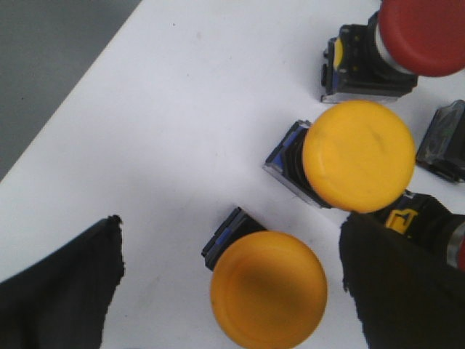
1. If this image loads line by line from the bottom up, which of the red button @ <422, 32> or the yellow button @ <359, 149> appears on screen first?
The yellow button.
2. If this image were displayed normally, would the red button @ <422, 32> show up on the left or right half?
Right.
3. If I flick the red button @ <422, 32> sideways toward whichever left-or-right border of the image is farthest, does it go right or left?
Left.
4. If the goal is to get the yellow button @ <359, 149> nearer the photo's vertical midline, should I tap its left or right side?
Right.
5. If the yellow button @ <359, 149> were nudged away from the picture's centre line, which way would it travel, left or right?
Right.
